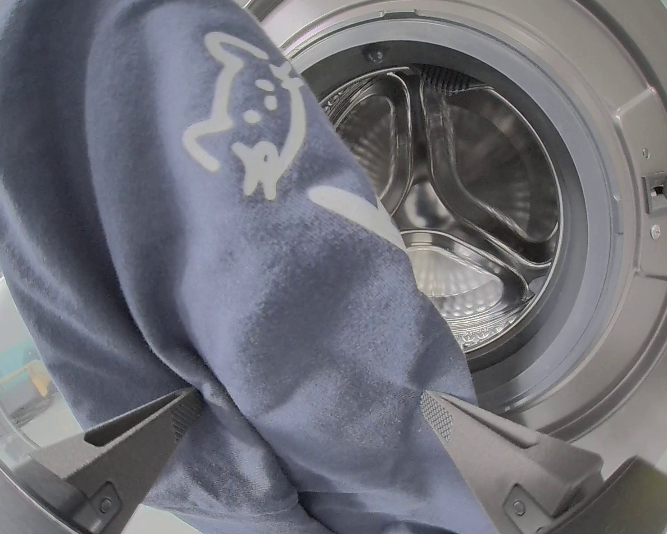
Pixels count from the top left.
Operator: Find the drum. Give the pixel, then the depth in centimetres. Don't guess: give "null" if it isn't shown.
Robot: <469, 200>, 36.3 cm
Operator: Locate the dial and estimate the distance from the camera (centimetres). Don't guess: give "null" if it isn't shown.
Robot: null
